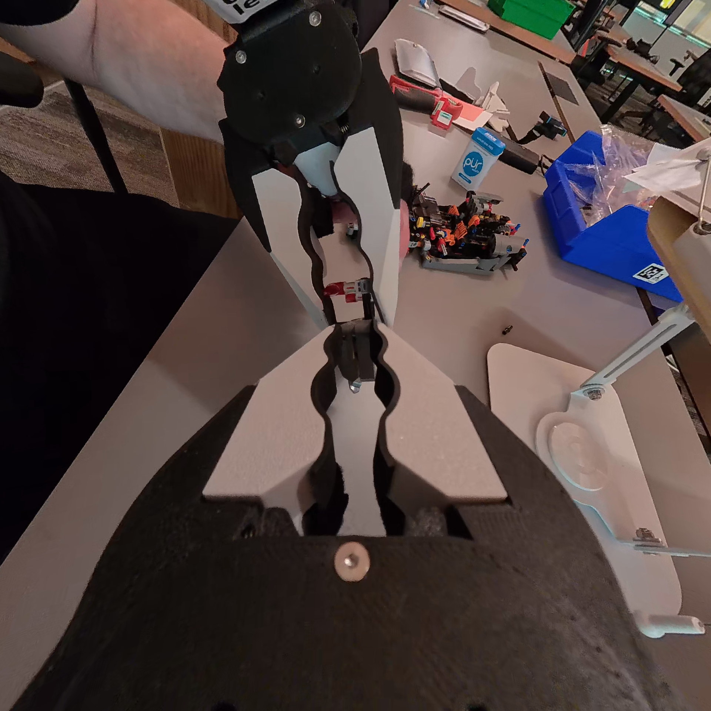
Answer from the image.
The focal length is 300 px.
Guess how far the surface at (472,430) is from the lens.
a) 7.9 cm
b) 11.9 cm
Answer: a) 7.9 cm
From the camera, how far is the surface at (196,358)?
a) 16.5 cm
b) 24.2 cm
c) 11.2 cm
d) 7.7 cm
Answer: b) 24.2 cm
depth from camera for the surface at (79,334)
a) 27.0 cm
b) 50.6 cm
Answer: a) 27.0 cm
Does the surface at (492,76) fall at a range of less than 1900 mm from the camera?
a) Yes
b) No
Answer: a) Yes
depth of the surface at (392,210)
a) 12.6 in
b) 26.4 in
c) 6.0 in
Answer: c) 6.0 in
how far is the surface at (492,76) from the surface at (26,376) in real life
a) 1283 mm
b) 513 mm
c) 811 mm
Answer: a) 1283 mm
